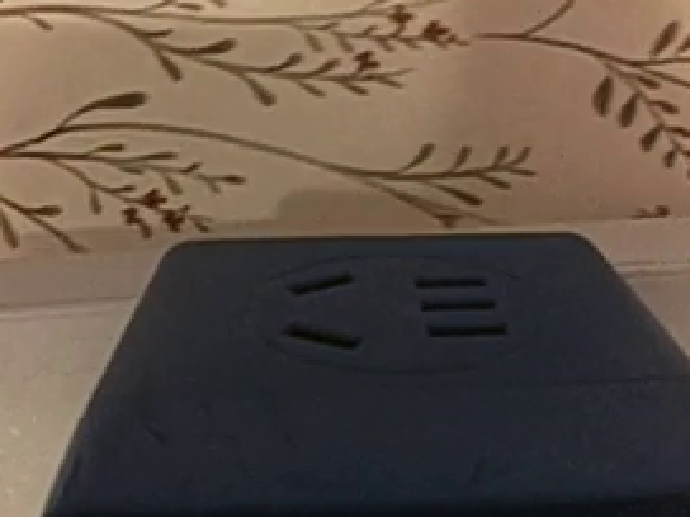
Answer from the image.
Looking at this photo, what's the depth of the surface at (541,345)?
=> 0.086 m
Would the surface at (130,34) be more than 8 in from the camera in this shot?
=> nope
